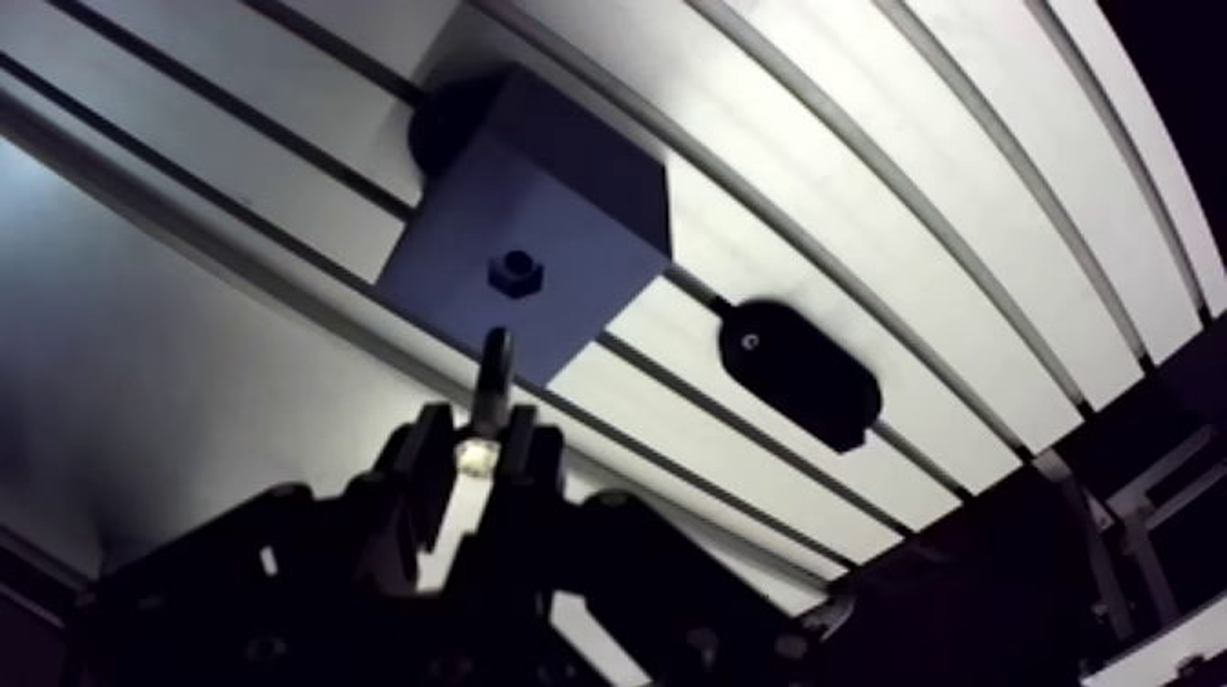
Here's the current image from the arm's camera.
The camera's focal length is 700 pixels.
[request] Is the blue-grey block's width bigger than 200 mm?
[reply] No.
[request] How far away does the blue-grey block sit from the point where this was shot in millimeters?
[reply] Approximately 210 mm.
